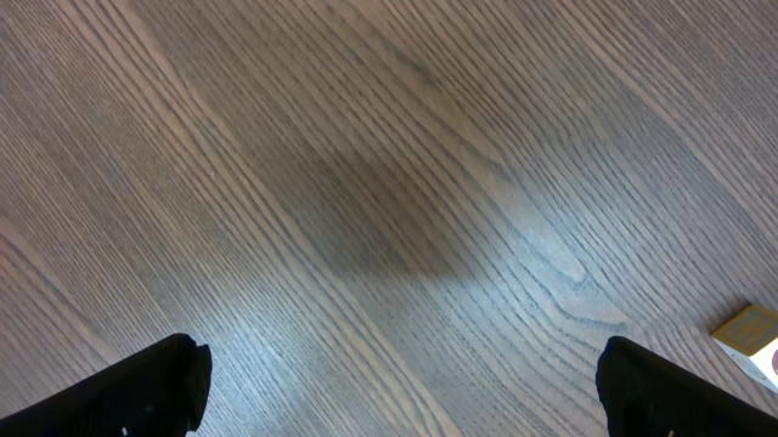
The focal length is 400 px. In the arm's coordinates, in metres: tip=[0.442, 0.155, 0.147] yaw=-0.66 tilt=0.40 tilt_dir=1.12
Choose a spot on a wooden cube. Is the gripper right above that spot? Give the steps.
Wooden cube: pixel (747, 338)
Spot straight below the gripper: (409, 258)
Error right in the picture ≈ 0.182 m
Error up in the picture ≈ -0.034 m
Picture right, in the arm's axes = (cos(yaw), sin(yaw)) = (cos(-0.66), sin(-0.66)) = (0.790, -0.613)
Picture up, in the arm's axes = (-sin(yaw), cos(yaw)) = (0.613, 0.790)
Move = error right × picture right + error up × picture up = 0.182 × (0.790, -0.613) + (-0.034) × (0.613, 0.790) = (0.123, -0.138) m
New position = tip + move = (0.442, 0.155) + (0.123, -0.138) = (0.565, 0.017) m
Distance to move = √(0.123² + (-0.138)²) = 0.185 m
Lined up (within 0.02 m)? 0.185 ≥ 0.02, so no
